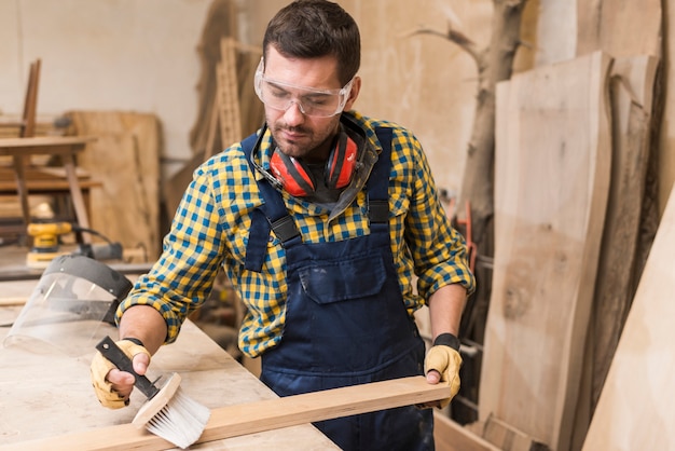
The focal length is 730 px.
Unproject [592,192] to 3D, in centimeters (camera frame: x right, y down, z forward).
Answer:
(95, -12, 273)

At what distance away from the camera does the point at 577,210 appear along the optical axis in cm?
282

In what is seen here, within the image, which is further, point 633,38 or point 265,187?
point 633,38

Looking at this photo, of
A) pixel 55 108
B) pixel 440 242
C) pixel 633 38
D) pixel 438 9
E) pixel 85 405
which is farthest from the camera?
pixel 55 108

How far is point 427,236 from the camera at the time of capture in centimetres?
223

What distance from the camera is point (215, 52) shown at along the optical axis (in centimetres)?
737

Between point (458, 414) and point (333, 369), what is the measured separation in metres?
1.89

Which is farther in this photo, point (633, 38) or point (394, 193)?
point (633, 38)

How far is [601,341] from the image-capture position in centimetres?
284

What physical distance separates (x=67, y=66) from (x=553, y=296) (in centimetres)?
566

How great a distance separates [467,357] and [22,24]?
17.9 ft

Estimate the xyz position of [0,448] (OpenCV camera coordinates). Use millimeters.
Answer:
(-710, 469, 1545)

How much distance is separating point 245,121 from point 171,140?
1.16 meters

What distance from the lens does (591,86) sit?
8.95ft

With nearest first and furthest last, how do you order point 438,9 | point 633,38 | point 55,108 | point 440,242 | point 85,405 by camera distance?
point 85,405, point 440,242, point 633,38, point 438,9, point 55,108

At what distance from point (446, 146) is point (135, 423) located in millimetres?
2700

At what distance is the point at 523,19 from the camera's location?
338cm

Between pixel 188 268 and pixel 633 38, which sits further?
pixel 633 38

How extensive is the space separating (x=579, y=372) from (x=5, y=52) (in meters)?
5.98

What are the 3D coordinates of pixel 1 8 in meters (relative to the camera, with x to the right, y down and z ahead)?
(-3.07, -1.99, 6.70)

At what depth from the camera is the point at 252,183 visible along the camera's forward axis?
2010 millimetres

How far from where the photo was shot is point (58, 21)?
22.8 feet

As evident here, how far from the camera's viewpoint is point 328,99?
1.94 meters
